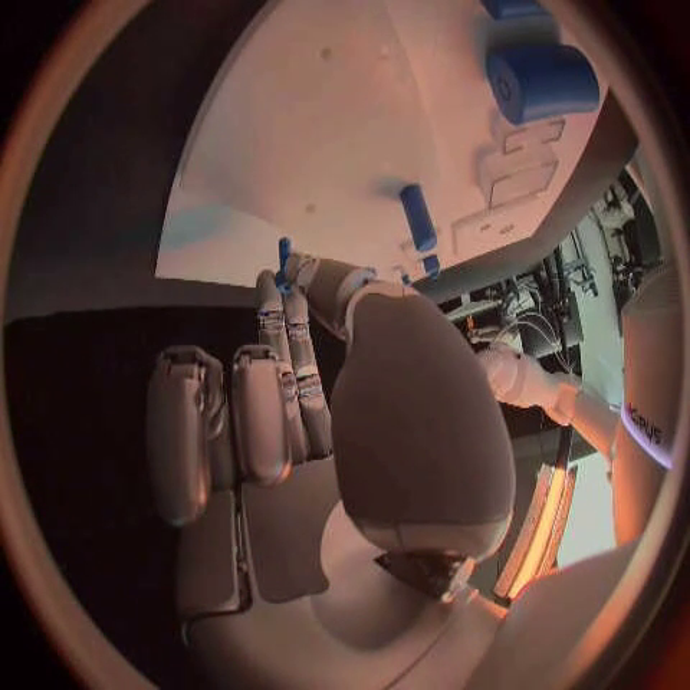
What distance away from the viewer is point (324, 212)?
0.463ft

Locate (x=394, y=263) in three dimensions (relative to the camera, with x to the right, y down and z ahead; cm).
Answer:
(7.9, -9.2, 26.2)

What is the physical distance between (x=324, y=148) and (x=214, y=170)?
6.3 cm

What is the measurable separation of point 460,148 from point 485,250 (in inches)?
9.52

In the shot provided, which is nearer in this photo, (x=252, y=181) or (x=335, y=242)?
(x=252, y=181)

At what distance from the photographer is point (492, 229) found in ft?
0.614

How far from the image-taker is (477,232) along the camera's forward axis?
0.194m

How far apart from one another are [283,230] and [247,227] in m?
0.031

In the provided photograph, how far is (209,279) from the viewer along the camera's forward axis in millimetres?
174

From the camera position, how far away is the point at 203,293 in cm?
19.4

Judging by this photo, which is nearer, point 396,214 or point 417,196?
point 417,196

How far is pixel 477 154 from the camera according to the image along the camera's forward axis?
9.5 centimetres

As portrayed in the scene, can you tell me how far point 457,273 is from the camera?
394 millimetres

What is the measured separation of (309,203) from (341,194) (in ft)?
0.079

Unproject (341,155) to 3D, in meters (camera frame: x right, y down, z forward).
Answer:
(0.001, -0.091, 0.096)

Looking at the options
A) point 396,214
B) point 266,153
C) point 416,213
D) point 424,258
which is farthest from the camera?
point 424,258

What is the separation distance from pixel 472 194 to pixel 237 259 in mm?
230

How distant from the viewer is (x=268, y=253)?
0.563ft

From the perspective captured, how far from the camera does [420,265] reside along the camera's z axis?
281mm

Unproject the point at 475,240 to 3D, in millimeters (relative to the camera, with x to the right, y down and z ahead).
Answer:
(192, -117, 220)

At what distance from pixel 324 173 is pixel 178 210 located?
0.323ft

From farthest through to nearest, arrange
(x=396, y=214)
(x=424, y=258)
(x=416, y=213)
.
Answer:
(x=424, y=258) → (x=396, y=214) → (x=416, y=213)

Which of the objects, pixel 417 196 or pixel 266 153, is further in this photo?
pixel 417 196
